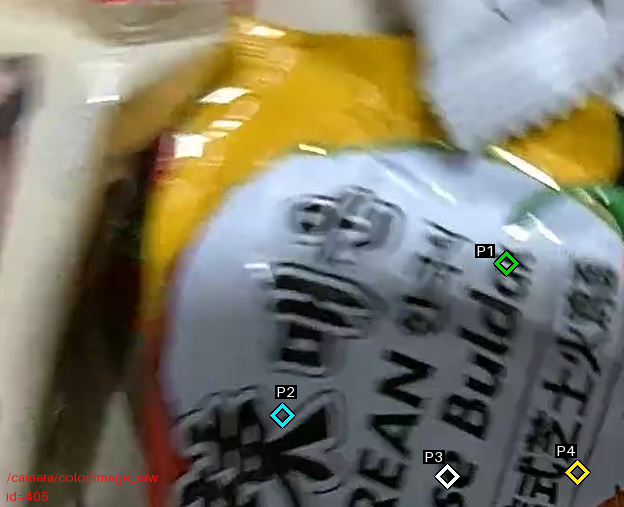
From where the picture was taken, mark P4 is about 6 cm away.
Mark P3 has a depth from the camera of 6 cm.
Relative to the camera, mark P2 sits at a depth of 6 cm.
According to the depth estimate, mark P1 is 6 cm from the camera.
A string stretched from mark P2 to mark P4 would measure 3 cm.
